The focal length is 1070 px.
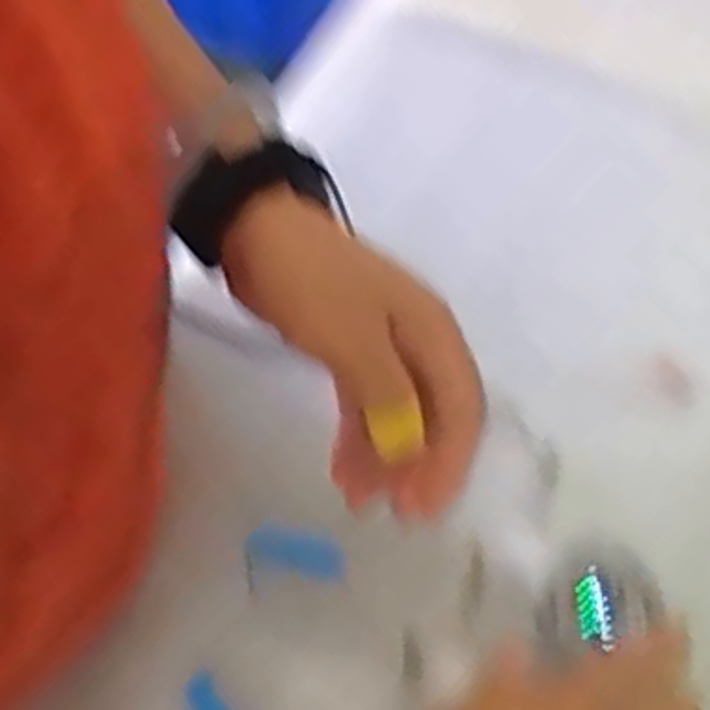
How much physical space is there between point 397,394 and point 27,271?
6.41 inches

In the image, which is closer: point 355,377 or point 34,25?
point 34,25

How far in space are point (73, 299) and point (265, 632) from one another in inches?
11.20

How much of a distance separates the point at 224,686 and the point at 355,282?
0.782 feet

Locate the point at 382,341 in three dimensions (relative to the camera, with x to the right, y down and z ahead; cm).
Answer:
(1.0, -0.5, 40.0)

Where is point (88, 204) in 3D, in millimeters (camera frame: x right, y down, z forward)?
(-74, -42, 297)

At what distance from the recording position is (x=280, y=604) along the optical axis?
53.9 cm

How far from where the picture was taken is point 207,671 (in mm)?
534

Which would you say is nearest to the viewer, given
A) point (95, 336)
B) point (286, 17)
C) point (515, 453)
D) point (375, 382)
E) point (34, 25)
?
point (34, 25)

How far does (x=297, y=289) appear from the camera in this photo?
403 mm

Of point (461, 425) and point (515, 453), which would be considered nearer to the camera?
point (461, 425)

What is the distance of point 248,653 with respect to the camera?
20.97 inches

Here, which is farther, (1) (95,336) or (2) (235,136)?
(2) (235,136)

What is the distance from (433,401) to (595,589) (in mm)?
136

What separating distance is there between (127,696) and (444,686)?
157mm

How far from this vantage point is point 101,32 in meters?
0.302

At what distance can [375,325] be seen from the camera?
401 millimetres

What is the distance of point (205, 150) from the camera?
15.88 inches

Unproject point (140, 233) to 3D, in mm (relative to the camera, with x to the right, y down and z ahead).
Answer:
(-65, -37, 322)

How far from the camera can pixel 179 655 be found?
0.540 meters

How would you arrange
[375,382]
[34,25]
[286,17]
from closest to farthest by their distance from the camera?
[34,25] < [375,382] < [286,17]

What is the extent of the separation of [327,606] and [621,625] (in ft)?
0.473

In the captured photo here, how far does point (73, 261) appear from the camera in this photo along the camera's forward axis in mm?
296
